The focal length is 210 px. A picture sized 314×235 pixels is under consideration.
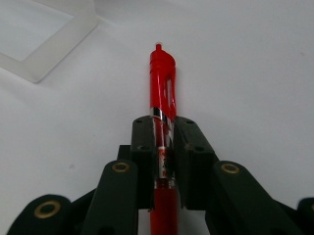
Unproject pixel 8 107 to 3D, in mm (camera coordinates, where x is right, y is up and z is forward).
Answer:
(-90, 6, 122)

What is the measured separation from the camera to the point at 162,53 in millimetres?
120

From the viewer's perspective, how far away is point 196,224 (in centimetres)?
8.5

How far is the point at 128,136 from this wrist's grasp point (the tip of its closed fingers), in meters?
0.017

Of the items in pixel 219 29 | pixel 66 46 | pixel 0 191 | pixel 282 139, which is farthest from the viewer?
pixel 219 29

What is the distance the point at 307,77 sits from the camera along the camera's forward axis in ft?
0.484

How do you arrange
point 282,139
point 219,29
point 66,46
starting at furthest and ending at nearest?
point 219,29
point 66,46
point 282,139

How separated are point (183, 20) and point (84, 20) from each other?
0.252 ft

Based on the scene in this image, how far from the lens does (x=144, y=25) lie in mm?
164

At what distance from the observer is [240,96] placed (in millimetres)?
136

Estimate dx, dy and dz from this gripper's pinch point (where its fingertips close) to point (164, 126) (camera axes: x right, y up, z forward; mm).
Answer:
(3, 5, -19)

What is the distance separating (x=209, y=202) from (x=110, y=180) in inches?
1.36

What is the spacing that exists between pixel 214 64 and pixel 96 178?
10.6cm

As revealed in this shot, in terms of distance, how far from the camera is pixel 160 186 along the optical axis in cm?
8.2

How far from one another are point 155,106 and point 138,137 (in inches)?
0.89

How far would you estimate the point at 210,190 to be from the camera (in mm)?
72

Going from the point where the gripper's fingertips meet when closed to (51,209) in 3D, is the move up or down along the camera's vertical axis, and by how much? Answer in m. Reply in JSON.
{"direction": "down", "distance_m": 0.016}

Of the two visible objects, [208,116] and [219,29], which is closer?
[208,116]

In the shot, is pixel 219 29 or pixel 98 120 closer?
pixel 98 120

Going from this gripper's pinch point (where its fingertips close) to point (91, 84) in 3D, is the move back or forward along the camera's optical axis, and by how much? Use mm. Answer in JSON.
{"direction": "forward", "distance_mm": 21}

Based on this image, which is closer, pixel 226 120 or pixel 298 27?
pixel 226 120

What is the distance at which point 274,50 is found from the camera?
0.520ft

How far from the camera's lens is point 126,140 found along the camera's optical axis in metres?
0.116

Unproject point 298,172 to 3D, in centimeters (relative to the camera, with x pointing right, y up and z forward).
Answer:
(7.2, -2.8, 11.4)

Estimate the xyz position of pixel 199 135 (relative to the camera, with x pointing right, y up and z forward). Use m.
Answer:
(0.016, -0.007, 0.081)

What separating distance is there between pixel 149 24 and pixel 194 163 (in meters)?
0.131

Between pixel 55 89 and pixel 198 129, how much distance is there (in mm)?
95
